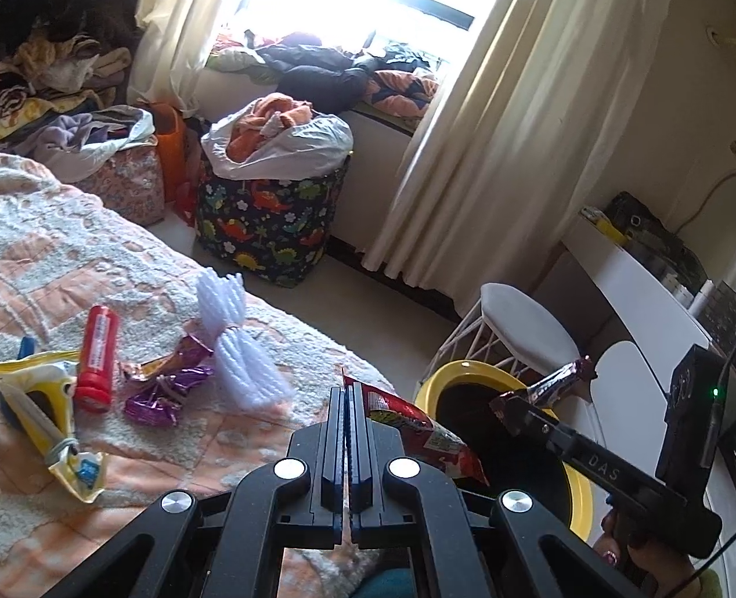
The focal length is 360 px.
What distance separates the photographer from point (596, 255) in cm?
100.4

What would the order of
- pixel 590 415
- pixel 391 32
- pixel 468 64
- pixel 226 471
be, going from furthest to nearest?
pixel 391 32, pixel 468 64, pixel 590 415, pixel 226 471

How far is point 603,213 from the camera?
1.203 metres

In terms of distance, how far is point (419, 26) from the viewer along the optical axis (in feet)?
5.443

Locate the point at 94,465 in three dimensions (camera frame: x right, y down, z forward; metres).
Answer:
(-0.179, 0.109, 0.165)

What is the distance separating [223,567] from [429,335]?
4.757 ft

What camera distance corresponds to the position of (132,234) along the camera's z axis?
38.2cm

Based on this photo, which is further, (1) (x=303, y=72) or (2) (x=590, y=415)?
(1) (x=303, y=72)

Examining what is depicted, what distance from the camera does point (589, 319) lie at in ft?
4.520

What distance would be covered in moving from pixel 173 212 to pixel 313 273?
707 mm

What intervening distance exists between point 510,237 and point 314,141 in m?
0.784

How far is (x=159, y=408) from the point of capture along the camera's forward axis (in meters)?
0.228

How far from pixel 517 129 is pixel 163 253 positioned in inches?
48.40

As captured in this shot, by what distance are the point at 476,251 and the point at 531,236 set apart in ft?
0.777

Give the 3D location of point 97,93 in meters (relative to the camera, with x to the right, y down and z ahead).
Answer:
(-1.199, -0.968, 1.073)

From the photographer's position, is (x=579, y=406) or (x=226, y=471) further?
(x=579, y=406)

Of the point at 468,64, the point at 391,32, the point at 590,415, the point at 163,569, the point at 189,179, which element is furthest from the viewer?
the point at 391,32

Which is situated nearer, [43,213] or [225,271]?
[43,213]

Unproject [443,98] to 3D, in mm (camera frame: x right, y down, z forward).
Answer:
(271, -692, 1079)

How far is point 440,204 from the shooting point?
50.76 inches

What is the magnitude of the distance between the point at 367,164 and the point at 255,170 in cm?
51.9

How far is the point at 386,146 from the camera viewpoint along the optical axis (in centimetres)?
132.5

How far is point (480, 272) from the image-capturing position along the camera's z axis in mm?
1400
